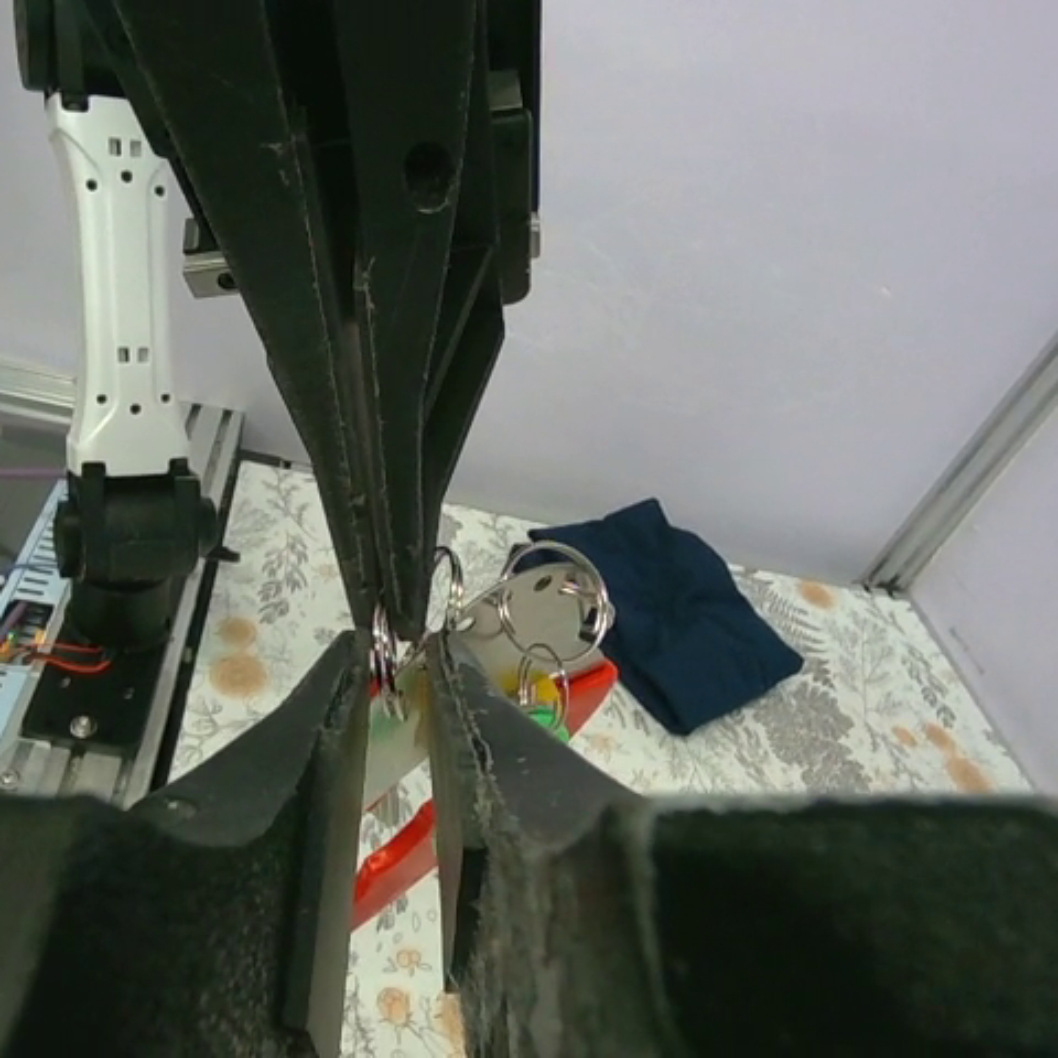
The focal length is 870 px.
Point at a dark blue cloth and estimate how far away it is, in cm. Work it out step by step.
Position in the image: (688, 644)
Edge pixels: (591, 521), (739, 704)
Size in the image = √((739 - 591)² + (704 - 521)²) = 235 px
Real size ≈ 20.5 cm
Distance from the camera = focal length × real size / size in the image = 870 × 20.5 / 235 = 75.9 cm
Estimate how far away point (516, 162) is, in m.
0.161
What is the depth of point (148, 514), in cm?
48.9
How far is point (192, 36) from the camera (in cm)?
10.9
